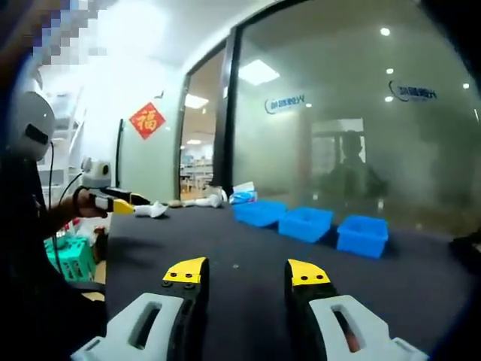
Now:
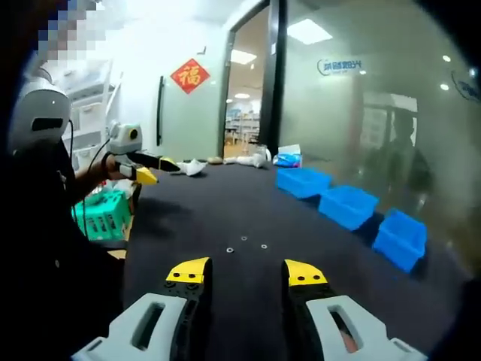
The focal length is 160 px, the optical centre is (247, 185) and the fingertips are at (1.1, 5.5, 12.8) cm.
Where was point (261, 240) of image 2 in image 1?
[231, 263]
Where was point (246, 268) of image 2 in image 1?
[222, 285]
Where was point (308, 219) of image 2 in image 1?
[271, 242]
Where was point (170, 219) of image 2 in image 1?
[145, 253]
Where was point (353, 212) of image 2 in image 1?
[311, 226]
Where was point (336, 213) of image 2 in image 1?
[296, 231]
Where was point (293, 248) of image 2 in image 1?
[262, 265]
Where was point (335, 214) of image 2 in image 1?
[295, 232]
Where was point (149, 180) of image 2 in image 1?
[127, 211]
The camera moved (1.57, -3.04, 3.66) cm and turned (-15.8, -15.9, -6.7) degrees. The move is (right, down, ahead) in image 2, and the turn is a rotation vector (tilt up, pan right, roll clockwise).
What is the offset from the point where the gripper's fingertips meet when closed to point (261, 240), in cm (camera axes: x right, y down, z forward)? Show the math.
Match in image 1: (231, 263)
Lens distortion: too large to triangulate
Depth by eye ≈ 25.9 cm
Right of the camera ≈ 2.3 cm
Down from the camera ≈ 9.4 cm
Offset = (right, down, depth) − fingertips = (2.3, 9.4, 25.9) − (1.1, 5.5, 12.8) = (1.2, 3.9, 13.1) cm
Is that point where the fingertips would close? no
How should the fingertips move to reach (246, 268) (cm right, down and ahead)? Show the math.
Match in image 1: (222, 285)
Lens distortion: too large to triangulate
Depth by eye ≈ 20.1 cm
Right of the camera ≈ -0.1 cm
Down from the camera ≈ 11.6 cm
Offset = (right, down, depth) − fingertips = (-0.1, 11.6, 20.1) − (1.1, 5.5, 12.8) = (-1.2, 6.1, 7.3) cm
Is that point where the fingertips would close? no
